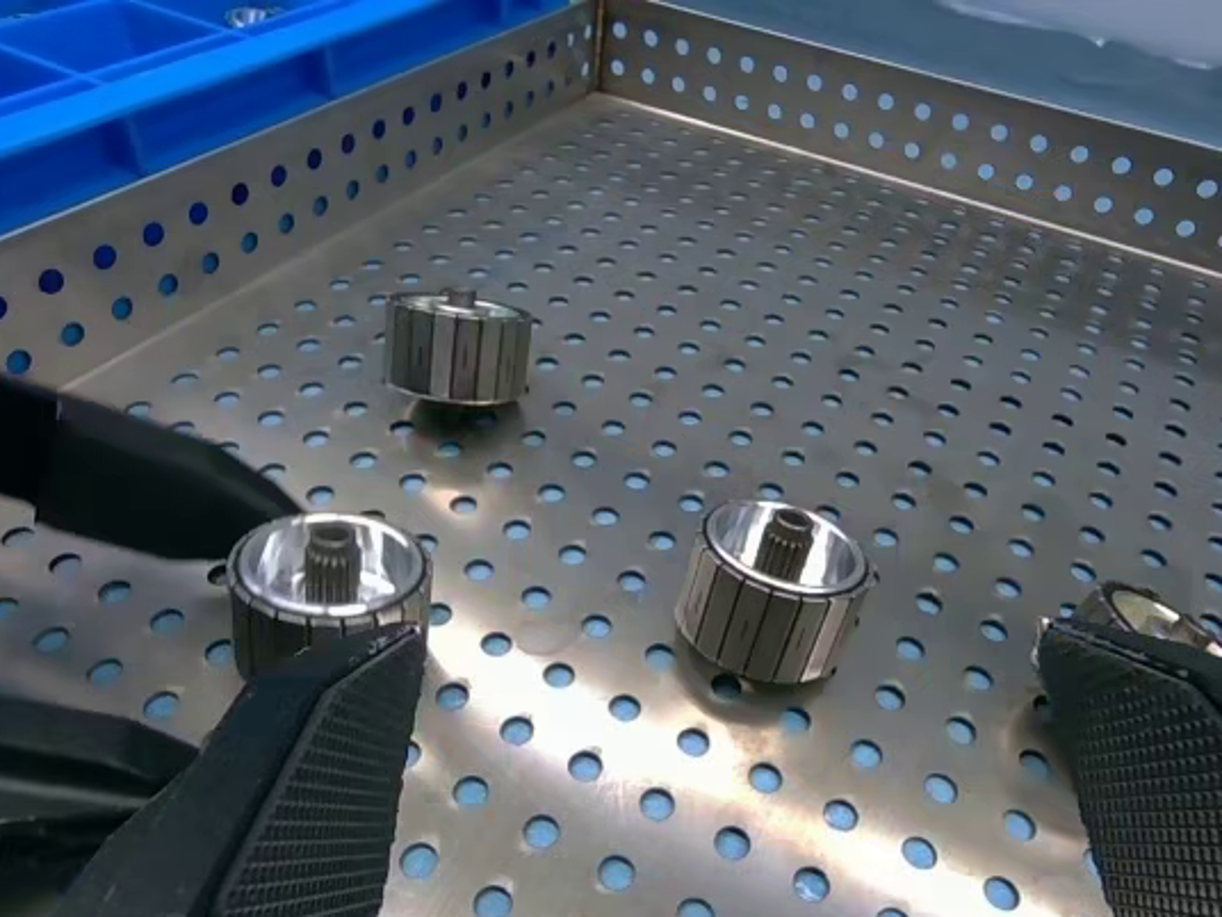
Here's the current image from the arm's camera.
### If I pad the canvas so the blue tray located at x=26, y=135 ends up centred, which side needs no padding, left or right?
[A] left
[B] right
[B] right

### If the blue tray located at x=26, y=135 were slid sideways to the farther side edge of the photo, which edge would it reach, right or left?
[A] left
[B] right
[B] right

